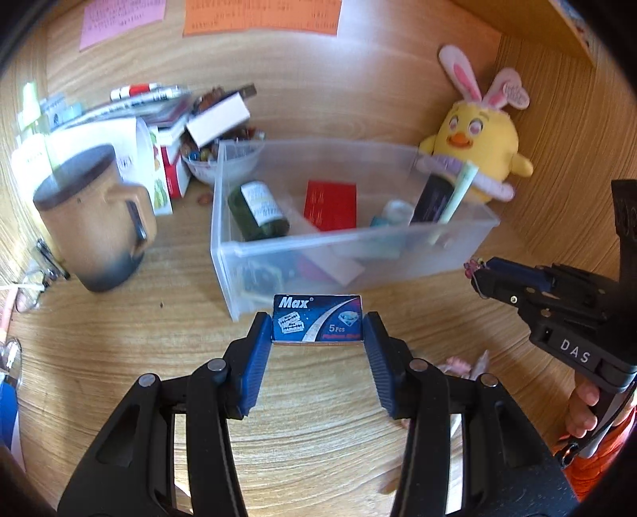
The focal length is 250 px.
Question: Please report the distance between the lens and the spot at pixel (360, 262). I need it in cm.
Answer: 17.7 cm

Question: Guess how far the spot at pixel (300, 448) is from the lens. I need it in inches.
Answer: 4.7 in

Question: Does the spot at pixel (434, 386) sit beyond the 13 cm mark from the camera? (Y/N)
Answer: N

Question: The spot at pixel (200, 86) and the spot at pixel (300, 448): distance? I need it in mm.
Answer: 409 mm

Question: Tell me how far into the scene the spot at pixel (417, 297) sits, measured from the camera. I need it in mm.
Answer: 216 mm

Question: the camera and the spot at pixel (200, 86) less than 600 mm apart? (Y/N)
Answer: Y

